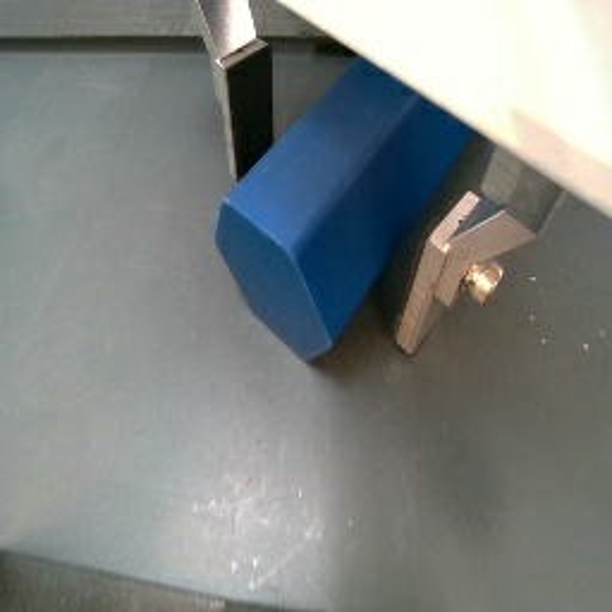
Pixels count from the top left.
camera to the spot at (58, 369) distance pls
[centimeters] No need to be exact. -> Estimated at 14 centimeters.
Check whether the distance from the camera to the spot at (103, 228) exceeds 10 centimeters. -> yep
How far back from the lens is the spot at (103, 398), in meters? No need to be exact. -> Looks like 0.13 meters.
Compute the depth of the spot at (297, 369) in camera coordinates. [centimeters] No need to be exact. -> Maybe 13 centimeters.
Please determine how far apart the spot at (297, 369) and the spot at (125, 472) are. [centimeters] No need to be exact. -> Close to 6 centimeters.
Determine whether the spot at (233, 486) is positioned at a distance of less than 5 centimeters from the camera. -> nope
